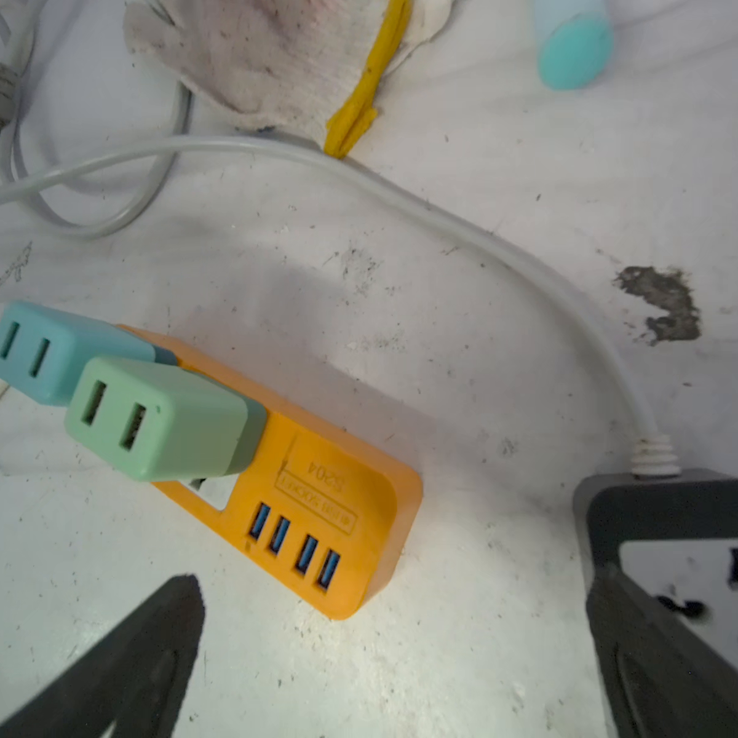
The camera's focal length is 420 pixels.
Operator: If this photo were rotated 180 degrees, which side of the orange socket strip would the green plug be on: right or left?
Robot: right
Operator: If the green plug were turned to face the orange socket strip, would it be facing to the left or right in the photo?
Robot: right
